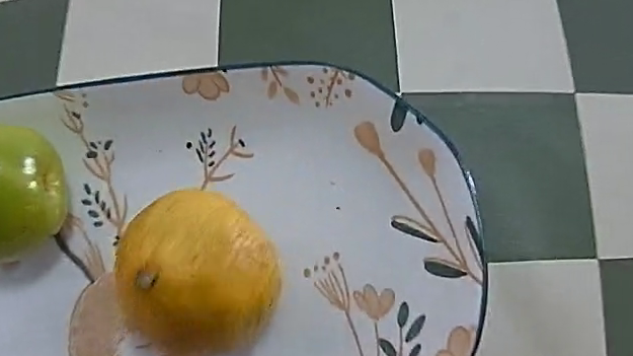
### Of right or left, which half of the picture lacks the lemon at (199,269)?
Right

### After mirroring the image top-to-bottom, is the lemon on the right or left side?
Left

